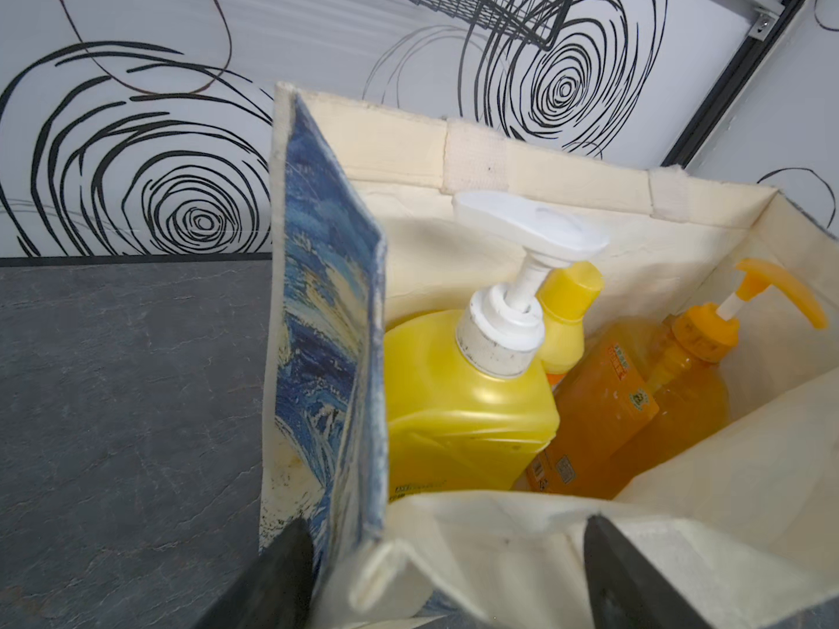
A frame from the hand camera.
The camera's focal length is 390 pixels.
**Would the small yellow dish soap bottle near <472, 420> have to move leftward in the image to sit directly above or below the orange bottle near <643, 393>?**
No.

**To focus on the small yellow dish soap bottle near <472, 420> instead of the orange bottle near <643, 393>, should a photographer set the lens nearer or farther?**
Nearer.

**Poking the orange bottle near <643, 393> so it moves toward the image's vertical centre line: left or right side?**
Right.

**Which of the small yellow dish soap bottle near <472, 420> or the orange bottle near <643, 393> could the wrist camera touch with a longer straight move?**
The orange bottle.

